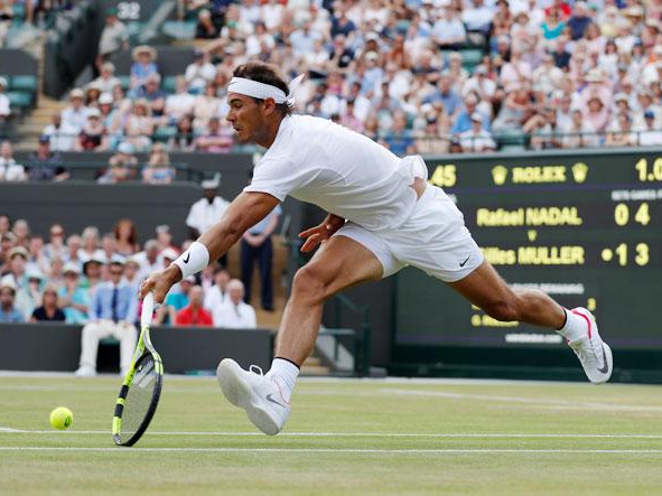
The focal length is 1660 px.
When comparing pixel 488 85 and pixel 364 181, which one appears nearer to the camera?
pixel 364 181

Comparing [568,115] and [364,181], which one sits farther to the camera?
[568,115]

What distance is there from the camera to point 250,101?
9085 mm

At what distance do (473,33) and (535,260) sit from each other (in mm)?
6833

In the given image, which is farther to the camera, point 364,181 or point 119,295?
point 119,295

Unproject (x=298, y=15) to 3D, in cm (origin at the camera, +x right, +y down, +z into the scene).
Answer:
(-57, -409, 2911)

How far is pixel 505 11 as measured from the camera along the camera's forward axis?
2673cm

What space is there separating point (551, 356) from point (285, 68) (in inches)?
309

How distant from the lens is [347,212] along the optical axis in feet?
30.8

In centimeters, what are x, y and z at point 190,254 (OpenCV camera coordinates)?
(-72, 3, 856)

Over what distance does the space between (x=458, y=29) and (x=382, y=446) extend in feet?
61.6

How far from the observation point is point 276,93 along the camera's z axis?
9101mm

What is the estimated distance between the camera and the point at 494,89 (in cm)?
2480

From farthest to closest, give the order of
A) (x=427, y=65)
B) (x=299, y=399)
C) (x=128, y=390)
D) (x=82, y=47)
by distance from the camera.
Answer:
(x=82, y=47)
(x=427, y=65)
(x=299, y=399)
(x=128, y=390)

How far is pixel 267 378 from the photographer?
8726 mm

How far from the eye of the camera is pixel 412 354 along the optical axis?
2294 cm

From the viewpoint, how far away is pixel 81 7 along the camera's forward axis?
34.5 meters

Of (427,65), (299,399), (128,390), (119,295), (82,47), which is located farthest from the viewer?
(82,47)

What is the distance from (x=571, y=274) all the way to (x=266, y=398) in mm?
13167

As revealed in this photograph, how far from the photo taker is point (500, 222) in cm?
2188

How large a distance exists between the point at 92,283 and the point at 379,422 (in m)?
12.1

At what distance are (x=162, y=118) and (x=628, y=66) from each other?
7751mm

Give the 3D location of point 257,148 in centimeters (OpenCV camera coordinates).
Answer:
(-116, -156, 2593)
